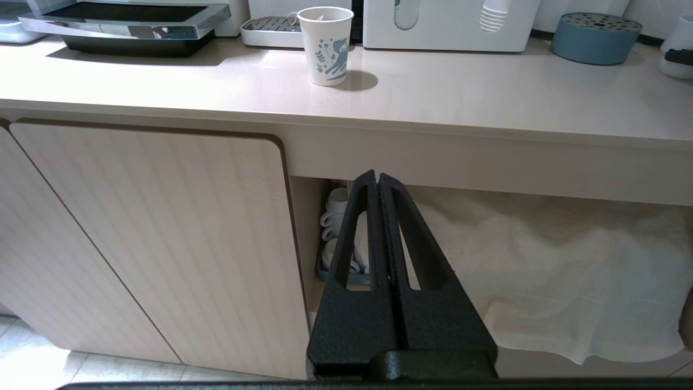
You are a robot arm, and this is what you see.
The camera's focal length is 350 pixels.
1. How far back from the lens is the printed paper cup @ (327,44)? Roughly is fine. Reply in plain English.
From the viewpoint of this photo, the printed paper cup @ (327,44) is 18 in away.
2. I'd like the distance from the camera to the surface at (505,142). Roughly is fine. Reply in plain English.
The camera is separated from the surface at (505,142) by 17 in.
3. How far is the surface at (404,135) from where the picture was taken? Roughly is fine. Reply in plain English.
The z-distance from the camera to the surface at (404,135) is 18 in.
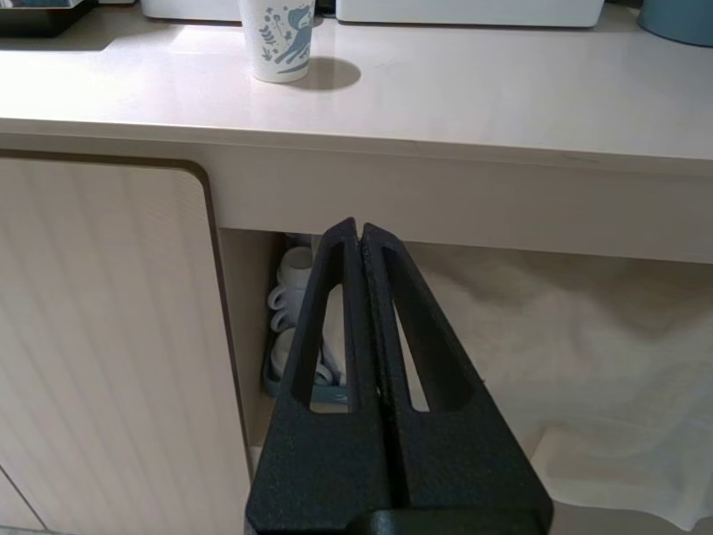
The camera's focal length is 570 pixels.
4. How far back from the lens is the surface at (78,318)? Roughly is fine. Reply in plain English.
From the viewpoint of this photo, the surface at (78,318) is 24 in away.
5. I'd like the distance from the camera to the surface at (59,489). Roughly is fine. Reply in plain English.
The camera is separated from the surface at (59,489) by 35 in.
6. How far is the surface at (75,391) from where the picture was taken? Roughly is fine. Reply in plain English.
The z-distance from the camera to the surface at (75,391) is 27 in.
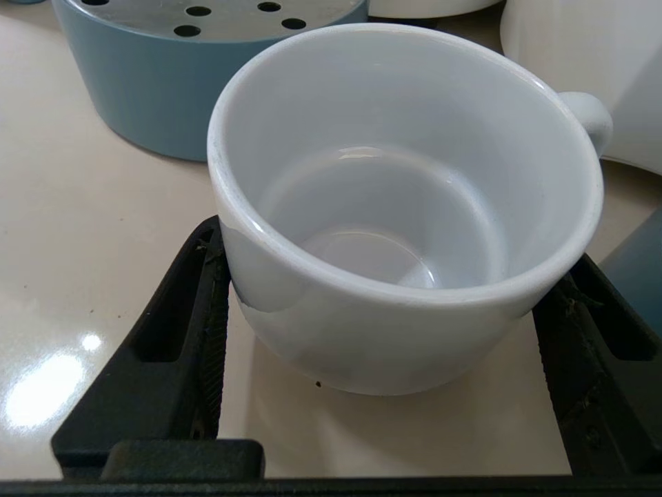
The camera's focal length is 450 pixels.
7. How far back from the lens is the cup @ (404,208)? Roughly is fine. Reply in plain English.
From the viewpoint of this photo, the cup @ (404,208) is 5 in away.
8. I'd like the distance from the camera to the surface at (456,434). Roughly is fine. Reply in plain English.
The camera is separated from the surface at (456,434) by 5 in.
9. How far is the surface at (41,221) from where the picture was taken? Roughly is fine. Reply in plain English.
The z-distance from the camera to the surface at (41,221) is 6 in.
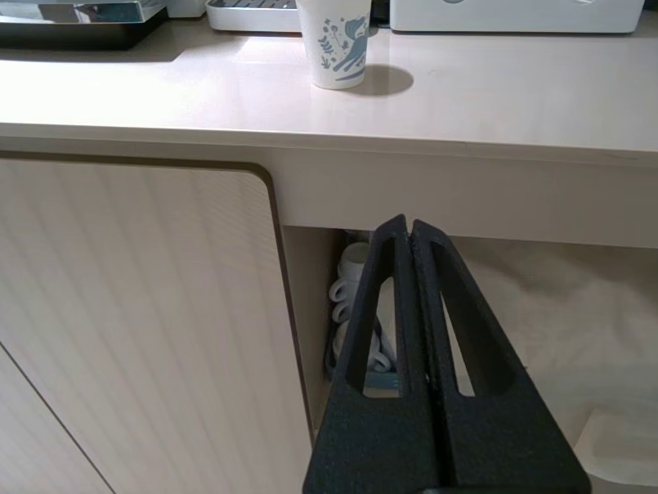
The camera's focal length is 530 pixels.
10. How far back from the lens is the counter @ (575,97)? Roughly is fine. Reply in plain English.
From the viewpoint of this photo, the counter @ (575,97) is 19 in away.
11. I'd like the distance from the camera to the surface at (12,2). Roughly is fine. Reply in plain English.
The camera is separated from the surface at (12,2) by 23 in.
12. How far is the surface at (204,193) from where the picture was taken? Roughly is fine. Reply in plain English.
The z-distance from the camera to the surface at (204,193) is 20 in.
